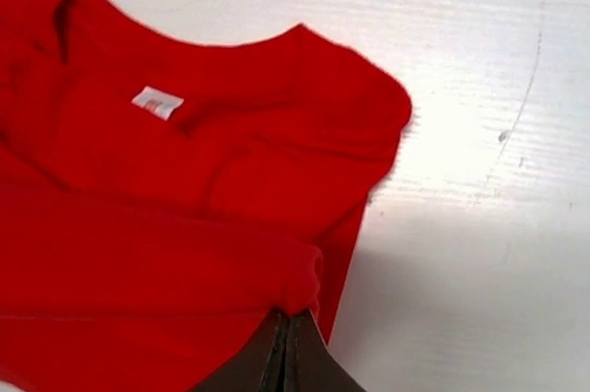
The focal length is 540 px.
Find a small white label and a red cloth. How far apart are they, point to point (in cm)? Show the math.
Small white label: pixel (160, 102), depth ~ 28.8 cm
Red cloth: pixel (181, 193), depth ~ 29.2 cm
Gap in the image plane ~ 5.0 cm
Depth gap = 29.2 - 28.8 = 0.4 cm
Total distance = sqrt(gap in the image plane**2 + depth gap**2) = sqrt(5.0**2 + 0.4**2) = 5.0 cm
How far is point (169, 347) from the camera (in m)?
0.29
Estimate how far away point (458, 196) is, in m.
0.27
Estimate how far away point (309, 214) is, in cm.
27.8
